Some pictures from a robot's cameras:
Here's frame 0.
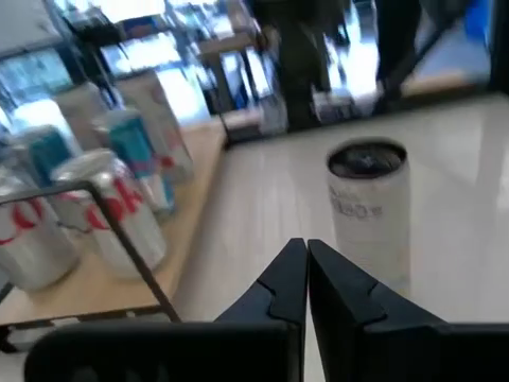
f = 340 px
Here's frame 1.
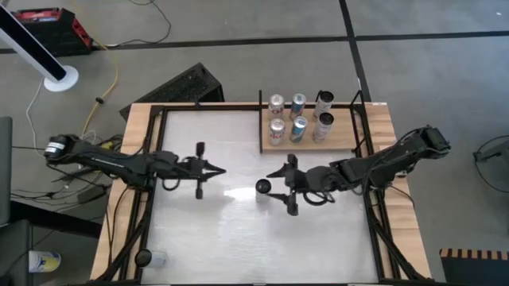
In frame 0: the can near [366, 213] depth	22.0 centimetres.
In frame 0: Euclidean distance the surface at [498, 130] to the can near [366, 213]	42.5 centimetres.
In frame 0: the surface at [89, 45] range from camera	350.7 centimetres.
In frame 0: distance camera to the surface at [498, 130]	50.1 centimetres.
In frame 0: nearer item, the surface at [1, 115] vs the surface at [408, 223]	The surface at [408, 223].
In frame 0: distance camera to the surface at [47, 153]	40.1 centimetres.
